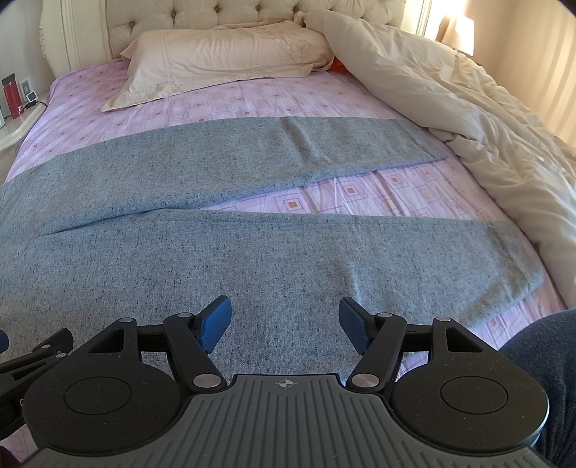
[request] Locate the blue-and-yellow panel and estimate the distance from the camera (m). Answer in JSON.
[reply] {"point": null, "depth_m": null}
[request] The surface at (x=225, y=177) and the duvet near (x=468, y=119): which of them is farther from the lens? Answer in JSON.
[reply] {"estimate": "duvet near (x=468, y=119)"}
